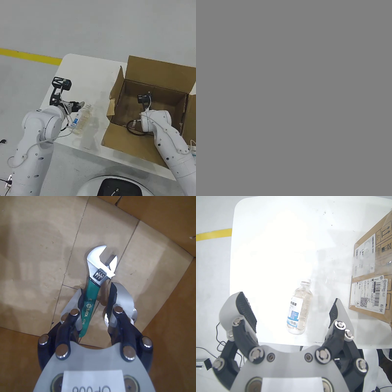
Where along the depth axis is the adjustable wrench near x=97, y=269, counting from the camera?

~10.7 centimetres

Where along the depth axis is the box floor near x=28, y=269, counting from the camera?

~10.8 centimetres

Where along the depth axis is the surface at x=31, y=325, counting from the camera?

~14.7 centimetres

